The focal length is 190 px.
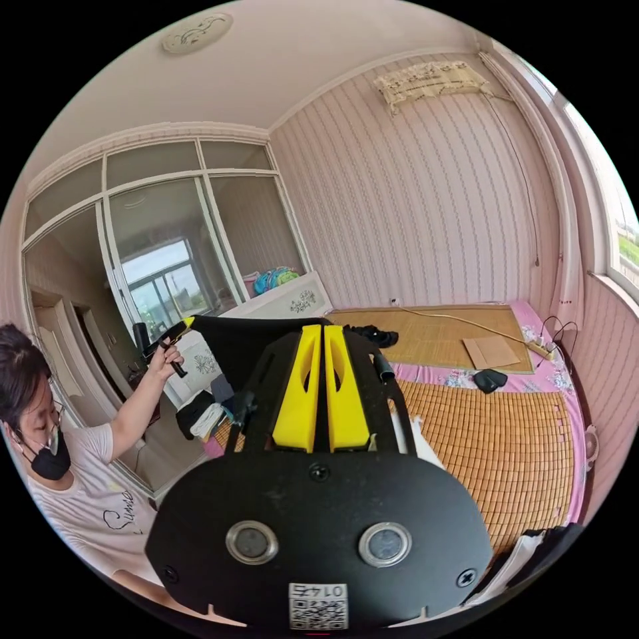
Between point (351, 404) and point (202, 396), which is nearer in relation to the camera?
point (351, 404)

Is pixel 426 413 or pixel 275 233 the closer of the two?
pixel 426 413

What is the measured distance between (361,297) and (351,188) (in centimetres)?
119.5

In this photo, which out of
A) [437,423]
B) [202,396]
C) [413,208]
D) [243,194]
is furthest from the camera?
[243,194]

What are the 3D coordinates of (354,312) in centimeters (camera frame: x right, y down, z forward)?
(40.7, -14.7, 205.4)

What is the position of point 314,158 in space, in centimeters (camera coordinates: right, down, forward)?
(-3.9, -180.1, 153.7)

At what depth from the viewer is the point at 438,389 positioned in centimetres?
78.0

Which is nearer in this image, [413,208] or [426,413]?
[426,413]

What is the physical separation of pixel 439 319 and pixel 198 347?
6.386 feet

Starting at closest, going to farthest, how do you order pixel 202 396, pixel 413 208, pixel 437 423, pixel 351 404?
pixel 351 404, pixel 437 423, pixel 202 396, pixel 413 208

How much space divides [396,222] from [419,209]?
9.84 inches

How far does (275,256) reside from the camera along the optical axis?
85.51 inches

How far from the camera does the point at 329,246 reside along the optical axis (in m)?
2.009

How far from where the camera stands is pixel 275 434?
5.9cm

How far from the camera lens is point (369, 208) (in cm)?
155.9

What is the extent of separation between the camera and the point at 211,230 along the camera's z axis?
142.9cm

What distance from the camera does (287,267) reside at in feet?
7.449

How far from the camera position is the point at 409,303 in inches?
70.58

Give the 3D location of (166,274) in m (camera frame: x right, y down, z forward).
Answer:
(-1.354, -0.455, 1.305)

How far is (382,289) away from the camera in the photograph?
189.7 centimetres

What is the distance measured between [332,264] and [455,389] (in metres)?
1.788

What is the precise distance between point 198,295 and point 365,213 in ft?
5.861

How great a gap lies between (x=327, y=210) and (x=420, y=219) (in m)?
0.972
